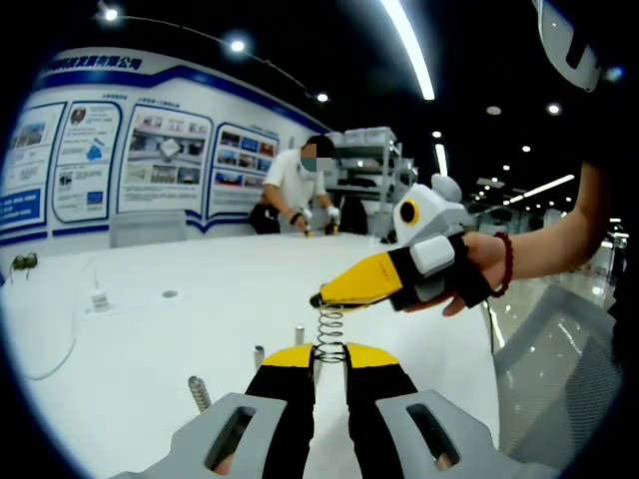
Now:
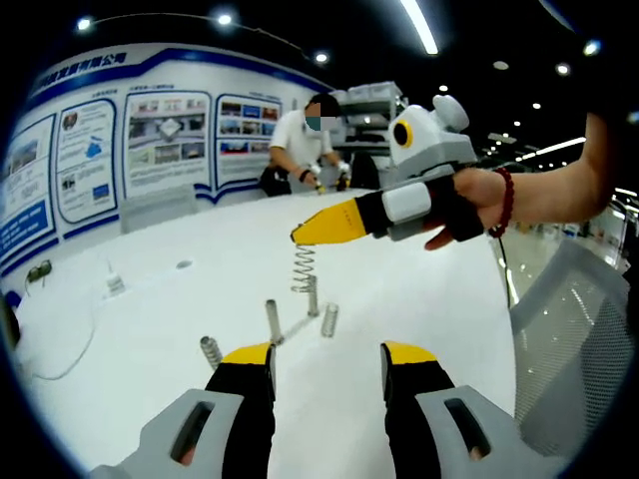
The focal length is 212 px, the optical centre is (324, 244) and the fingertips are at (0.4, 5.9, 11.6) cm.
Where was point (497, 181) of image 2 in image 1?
[498, 245]
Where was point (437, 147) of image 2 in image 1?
[442, 214]
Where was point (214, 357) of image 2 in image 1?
[200, 397]
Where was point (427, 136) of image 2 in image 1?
[432, 208]
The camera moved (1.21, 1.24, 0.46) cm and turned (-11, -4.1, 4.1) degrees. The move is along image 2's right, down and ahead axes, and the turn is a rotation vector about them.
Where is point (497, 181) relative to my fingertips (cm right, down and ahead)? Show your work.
Match in image 1: (498, 245)
Lens distortion: too large to triangulate
Depth ≈ 14.3 cm
Right of the camera ≈ 16.3 cm
Down from the camera ≈ -6.0 cm
From the fingertips = (right, down, depth) - fingertips = (16.3, -6.0, 14.3) - (0.4, 5.9, 11.6) = (15.9, -11.9, 2.7) cm
Between the fingers? no
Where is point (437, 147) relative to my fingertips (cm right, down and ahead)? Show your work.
Match in image 1: (442, 214)
Lens distortion: too large to triangulate
Depth ≈ 13.9 cm
Right of the camera ≈ 9.1 cm
Down from the camera ≈ -7.8 cm
From the fingertips = (right, down, depth) - fingertips = (9.1, -7.8, 13.9) - (0.4, 5.9, 11.6) = (8.7, -13.7, 2.3) cm
Between the fingers? no
